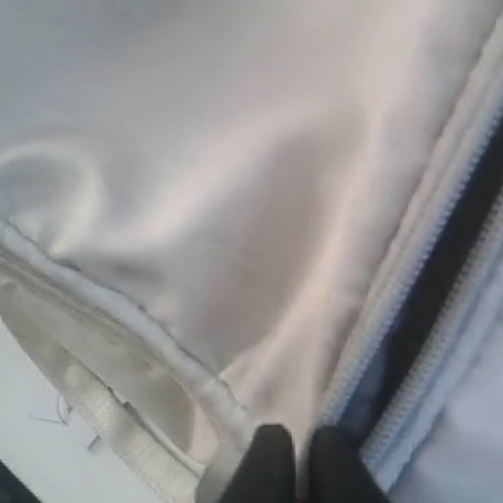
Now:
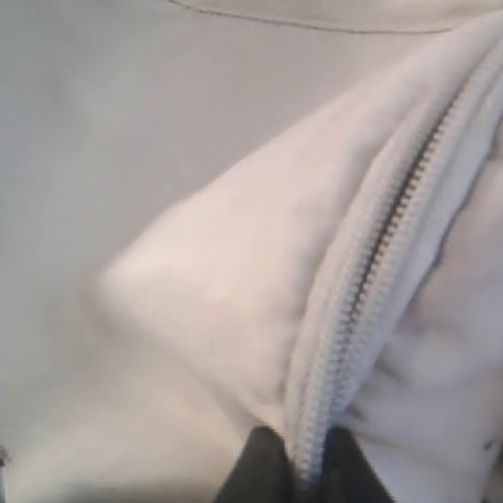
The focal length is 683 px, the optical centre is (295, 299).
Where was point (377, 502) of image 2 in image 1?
on the gripper
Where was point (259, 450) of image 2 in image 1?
on the gripper
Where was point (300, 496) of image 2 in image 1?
on the gripper
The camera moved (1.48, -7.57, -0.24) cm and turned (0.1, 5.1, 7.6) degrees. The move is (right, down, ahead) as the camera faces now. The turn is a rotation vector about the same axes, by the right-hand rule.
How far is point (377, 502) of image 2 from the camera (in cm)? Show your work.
In image 1: it moves with the camera, so can't triangulate
Depth by eye ≈ 9.0 cm
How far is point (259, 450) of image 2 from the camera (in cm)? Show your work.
In image 1: it moves with the camera, so can't triangulate
Depth by eye ≈ 10.5 cm
